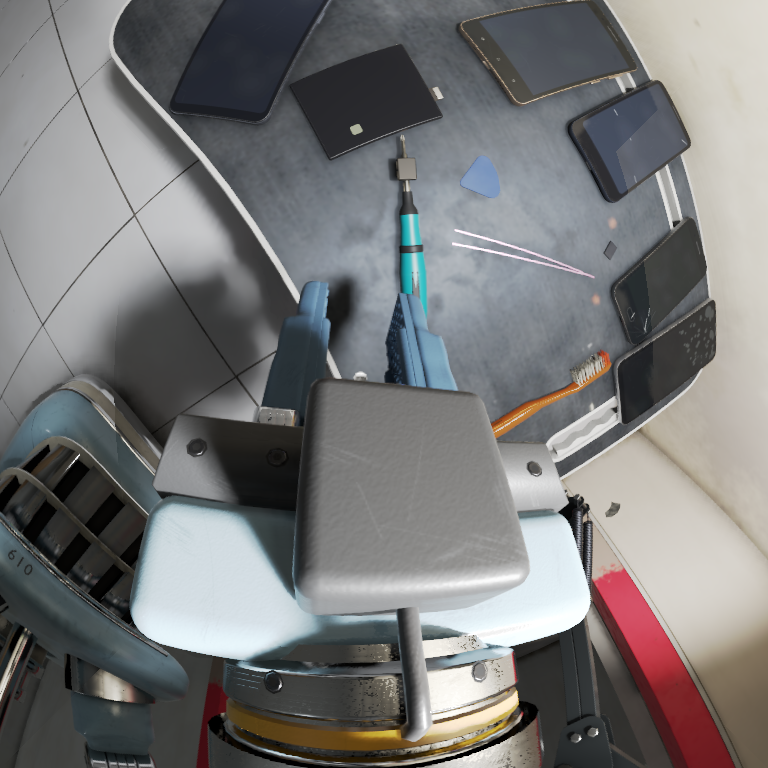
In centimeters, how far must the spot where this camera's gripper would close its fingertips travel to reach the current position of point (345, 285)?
7.0

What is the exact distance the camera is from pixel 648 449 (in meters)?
0.539

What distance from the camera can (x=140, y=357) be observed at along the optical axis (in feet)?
1.495

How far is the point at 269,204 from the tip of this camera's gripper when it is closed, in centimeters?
10.7

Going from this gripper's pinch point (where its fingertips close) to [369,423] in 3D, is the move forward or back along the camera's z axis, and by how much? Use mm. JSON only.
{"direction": "back", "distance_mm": 104}

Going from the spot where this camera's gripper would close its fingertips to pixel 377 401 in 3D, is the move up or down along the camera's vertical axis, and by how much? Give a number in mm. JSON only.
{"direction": "down", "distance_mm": 35}

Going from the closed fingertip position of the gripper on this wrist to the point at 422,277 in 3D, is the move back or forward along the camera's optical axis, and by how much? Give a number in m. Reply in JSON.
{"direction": "forward", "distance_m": 0.049}

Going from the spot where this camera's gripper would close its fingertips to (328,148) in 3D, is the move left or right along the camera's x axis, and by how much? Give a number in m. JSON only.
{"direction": "left", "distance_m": 0.022}

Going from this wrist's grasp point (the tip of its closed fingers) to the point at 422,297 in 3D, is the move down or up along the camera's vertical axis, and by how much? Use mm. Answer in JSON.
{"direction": "up", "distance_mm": 22}

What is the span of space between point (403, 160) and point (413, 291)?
82 mm

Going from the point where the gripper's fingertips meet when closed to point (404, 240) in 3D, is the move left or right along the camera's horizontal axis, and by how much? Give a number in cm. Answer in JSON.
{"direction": "right", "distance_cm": 2.4}

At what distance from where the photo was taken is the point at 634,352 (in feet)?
0.816

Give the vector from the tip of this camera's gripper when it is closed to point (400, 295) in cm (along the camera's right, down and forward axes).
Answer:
(1.9, -0.6, -0.9)

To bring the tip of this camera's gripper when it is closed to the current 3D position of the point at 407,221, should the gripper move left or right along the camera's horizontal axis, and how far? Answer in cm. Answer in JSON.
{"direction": "right", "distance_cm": 2.6}

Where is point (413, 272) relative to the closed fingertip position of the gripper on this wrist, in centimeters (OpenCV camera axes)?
(3.0, -3.5, 4.6)

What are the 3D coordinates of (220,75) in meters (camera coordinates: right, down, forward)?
(-0.104, -0.196, 0.138)

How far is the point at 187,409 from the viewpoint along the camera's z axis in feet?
1.648

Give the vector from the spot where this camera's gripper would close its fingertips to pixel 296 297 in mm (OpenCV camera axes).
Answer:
(-46, -24, 61)
